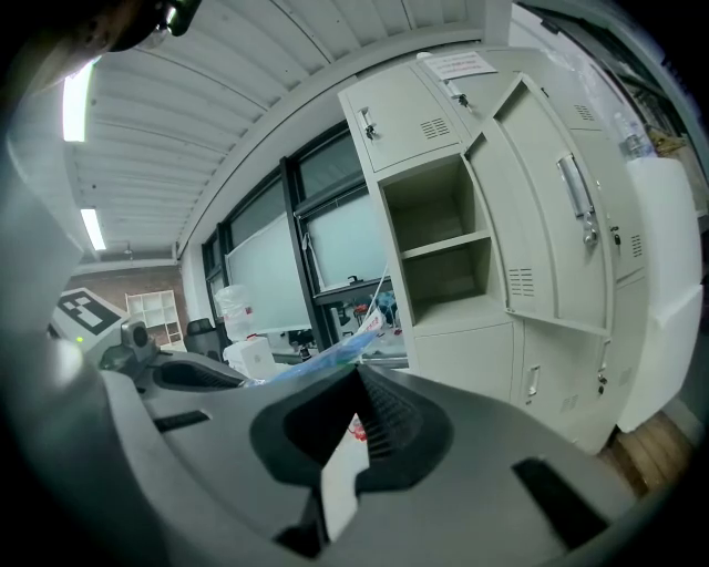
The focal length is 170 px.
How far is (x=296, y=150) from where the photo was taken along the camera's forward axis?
4.820 ft

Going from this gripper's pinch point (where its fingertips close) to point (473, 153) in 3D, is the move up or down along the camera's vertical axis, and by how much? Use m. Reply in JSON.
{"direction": "up", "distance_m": 0.375}

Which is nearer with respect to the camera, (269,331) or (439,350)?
(439,350)

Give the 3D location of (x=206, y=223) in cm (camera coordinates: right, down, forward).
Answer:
(-261.8, -103.8, 222.9)

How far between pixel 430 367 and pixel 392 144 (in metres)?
0.65

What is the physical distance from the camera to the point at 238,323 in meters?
1.20

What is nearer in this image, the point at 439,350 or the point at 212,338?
the point at 439,350

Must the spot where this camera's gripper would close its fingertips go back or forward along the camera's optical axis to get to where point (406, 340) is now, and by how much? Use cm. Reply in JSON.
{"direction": "forward", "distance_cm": 34.2}

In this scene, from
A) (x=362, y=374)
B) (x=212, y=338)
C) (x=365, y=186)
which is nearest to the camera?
(x=362, y=374)

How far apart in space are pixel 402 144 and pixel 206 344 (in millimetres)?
2636

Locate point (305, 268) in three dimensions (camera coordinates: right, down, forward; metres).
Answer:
(-0.481, -0.132, 1.490)

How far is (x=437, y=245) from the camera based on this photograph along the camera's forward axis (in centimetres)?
43.8

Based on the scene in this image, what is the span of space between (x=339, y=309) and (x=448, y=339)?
1249mm

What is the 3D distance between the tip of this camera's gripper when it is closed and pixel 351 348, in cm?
7.2

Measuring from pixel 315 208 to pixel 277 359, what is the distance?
1896 millimetres

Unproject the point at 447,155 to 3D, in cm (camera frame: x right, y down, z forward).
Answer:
(23.4, -33.5, 34.6)

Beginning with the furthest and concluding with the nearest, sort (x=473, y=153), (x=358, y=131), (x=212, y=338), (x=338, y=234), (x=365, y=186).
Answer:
(x=212, y=338) > (x=338, y=234) > (x=365, y=186) > (x=358, y=131) > (x=473, y=153)

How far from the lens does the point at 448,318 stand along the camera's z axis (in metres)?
0.43

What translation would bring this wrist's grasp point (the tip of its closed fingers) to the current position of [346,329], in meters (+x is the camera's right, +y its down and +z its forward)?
(-0.105, 0.396, 1.473)

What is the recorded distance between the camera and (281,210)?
1743 mm

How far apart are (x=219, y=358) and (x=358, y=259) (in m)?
2.15

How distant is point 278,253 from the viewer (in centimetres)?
172.5

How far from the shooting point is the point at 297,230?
58.70 inches

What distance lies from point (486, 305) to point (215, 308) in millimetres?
3966

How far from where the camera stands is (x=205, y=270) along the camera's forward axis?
2750mm

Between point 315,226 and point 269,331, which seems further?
point 269,331

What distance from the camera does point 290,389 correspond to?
0.07 meters
